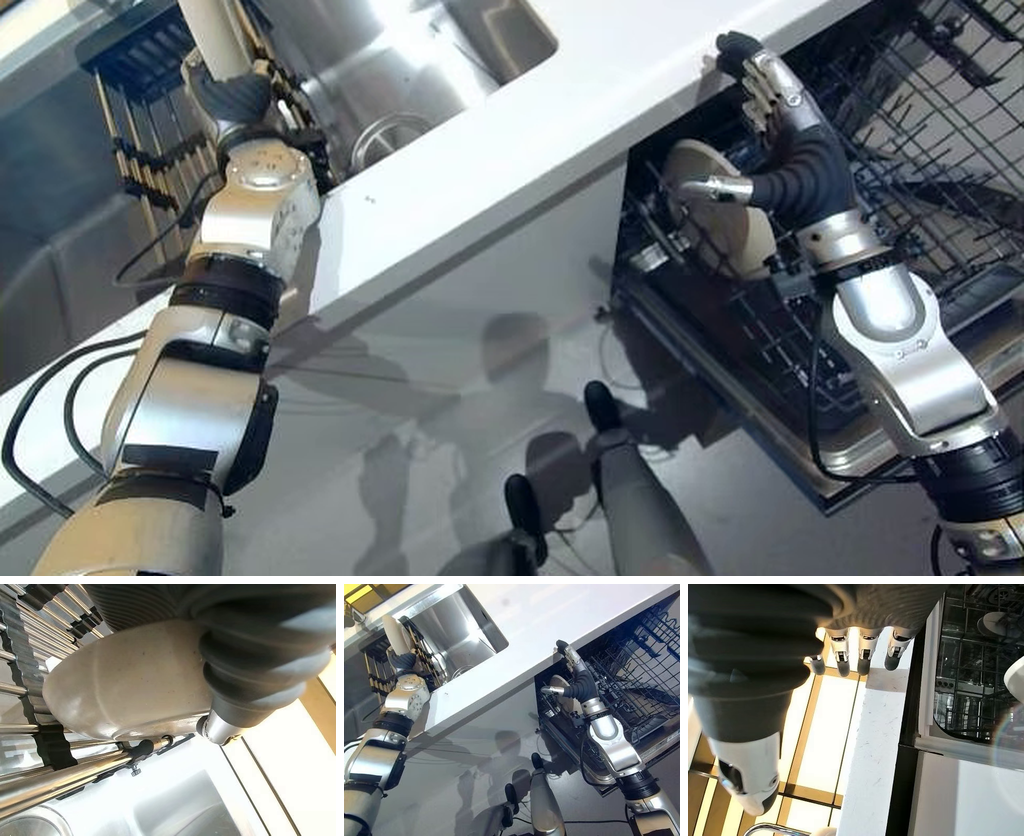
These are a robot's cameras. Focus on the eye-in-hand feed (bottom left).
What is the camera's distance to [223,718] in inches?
3.21

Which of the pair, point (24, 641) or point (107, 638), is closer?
point (107, 638)

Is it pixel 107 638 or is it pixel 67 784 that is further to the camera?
pixel 67 784

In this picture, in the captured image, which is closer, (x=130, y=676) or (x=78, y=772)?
(x=130, y=676)

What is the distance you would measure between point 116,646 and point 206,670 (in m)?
0.041

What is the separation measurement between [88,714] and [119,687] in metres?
0.030

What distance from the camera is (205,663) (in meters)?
0.066

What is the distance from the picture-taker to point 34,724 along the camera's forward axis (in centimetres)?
13.0

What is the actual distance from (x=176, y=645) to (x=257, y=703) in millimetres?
38

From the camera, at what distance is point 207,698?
8.0 centimetres

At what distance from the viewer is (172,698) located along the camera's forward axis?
78 mm

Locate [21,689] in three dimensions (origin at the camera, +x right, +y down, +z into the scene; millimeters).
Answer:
(-122, -24, 134)

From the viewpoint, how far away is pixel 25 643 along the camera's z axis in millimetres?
159

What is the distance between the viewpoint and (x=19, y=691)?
0.134m

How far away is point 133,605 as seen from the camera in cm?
7.1

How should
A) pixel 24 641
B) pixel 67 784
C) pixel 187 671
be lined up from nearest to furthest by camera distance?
1. pixel 187 671
2. pixel 67 784
3. pixel 24 641

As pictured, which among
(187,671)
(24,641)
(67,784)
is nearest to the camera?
(187,671)

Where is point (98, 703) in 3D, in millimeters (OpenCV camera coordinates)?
(-37, -8, 83)

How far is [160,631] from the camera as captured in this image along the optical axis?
0.066 m

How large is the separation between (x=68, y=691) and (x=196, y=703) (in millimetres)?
67

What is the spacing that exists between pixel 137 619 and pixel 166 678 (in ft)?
0.101

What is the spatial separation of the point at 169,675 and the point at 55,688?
0.220ft

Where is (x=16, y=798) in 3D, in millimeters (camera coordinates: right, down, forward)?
(-80, 41, 85)
